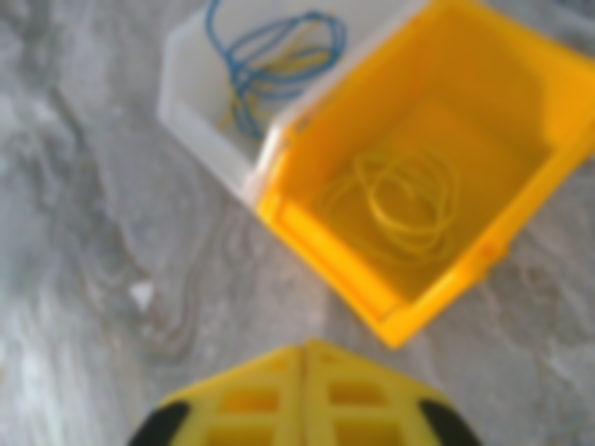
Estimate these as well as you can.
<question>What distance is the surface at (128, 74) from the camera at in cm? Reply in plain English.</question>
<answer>Close to 35.2 centimetres.</answer>
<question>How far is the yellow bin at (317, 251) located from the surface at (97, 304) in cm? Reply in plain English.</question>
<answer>About 17.3 centimetres.</answer>
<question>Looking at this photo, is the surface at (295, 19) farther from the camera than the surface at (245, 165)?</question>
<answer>Yes</answer>
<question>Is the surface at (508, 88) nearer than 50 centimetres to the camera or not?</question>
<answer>Yes</answer>
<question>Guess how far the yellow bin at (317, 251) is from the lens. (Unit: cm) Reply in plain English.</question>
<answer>About 21.7 centimetres.</answer>
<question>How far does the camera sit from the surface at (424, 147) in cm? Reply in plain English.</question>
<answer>Around 26.5 centimetres.</answer>
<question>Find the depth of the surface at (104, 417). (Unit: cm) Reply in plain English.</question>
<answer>About 23.5 centimetres from the camera.</answer>
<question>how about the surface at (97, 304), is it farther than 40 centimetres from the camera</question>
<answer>No</answer>
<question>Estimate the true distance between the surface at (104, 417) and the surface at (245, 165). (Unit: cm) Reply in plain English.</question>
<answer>Looks like 18.9 centimetres.</answer>
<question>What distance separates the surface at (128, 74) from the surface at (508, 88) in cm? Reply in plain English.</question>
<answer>They're about 32.9 centimetres apart.</answer>
